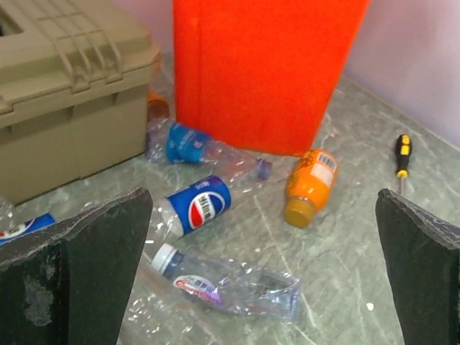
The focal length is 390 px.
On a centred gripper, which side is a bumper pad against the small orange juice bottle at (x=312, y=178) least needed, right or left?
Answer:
left
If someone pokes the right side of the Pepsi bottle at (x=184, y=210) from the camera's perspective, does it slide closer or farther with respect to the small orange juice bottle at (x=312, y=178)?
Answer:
farther
